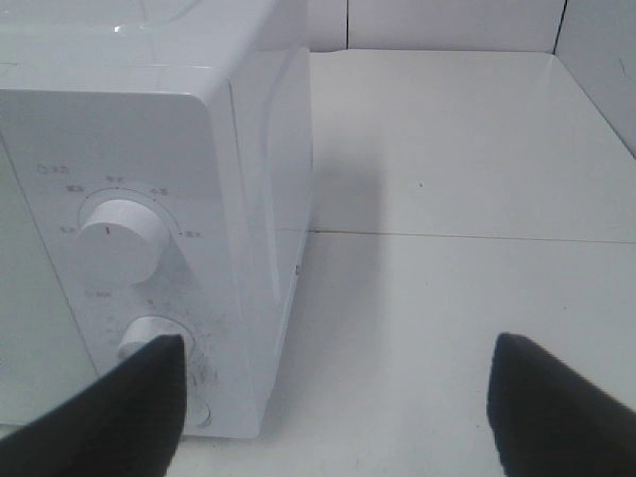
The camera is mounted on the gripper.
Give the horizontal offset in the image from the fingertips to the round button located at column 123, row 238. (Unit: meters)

0.093 meters to the left.

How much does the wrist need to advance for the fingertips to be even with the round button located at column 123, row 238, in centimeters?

12.1 centimeters.

